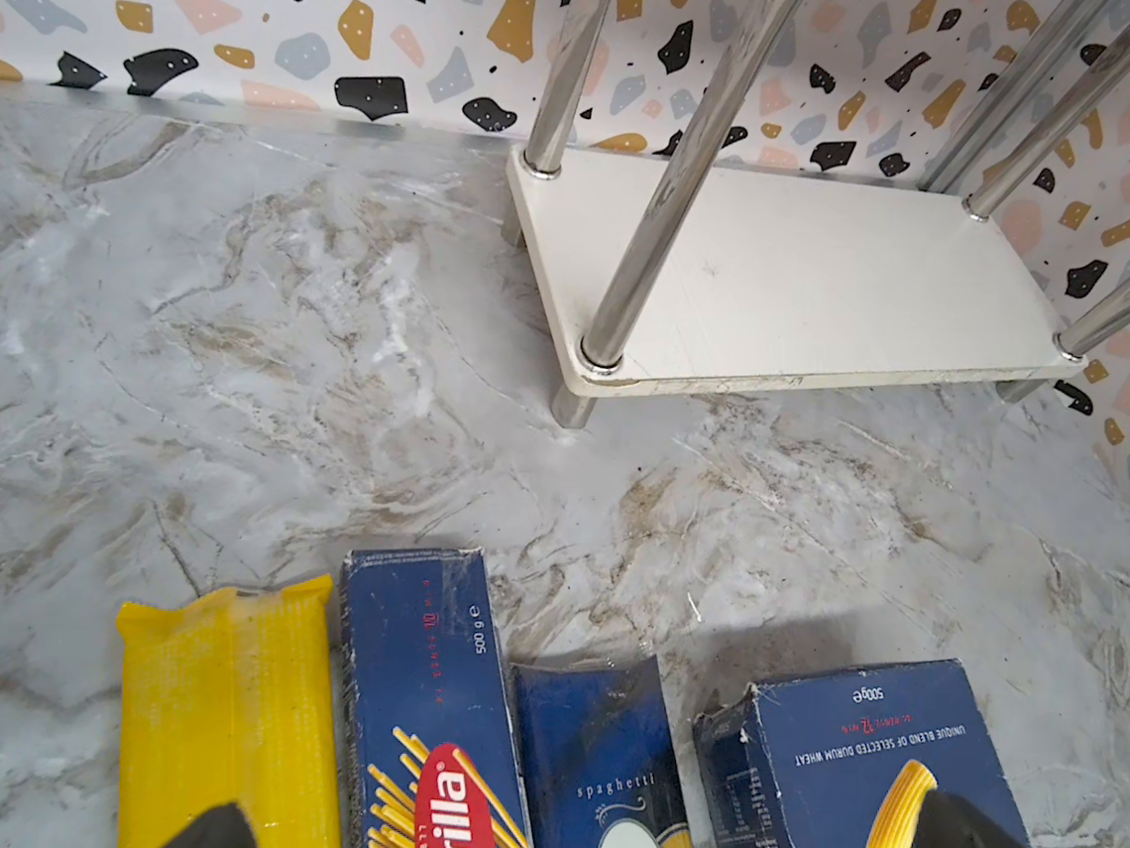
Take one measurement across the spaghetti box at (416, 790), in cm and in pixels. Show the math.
Real size ≈ 7.4 cm
Edges: (347, 795), (520, 785)
Size in the image = sqrt((520 - 347)^2 + (795 - 785)^2) = 173 px
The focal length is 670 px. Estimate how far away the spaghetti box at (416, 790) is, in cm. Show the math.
Depth = focal length * real size / size in the image = 670 * 7.4 / 173 = 28.7 cm
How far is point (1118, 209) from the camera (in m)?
0.660
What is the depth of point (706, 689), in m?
0.394
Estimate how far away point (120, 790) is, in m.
0.271
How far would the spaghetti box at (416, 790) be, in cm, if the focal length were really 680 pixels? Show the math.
Depth = focal length * real size / size in the image = 680 * 7.4 / 173 = 29.1 cm
